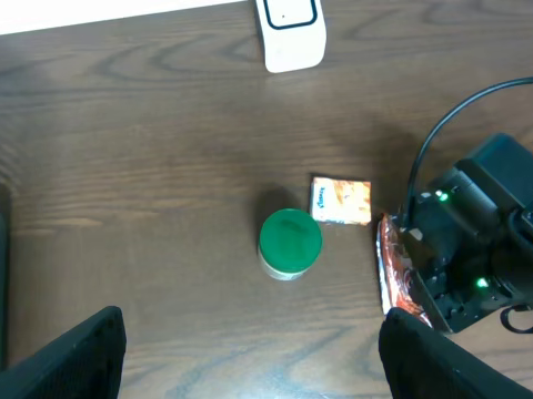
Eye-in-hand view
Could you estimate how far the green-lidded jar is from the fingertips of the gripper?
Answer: 28.4 cm
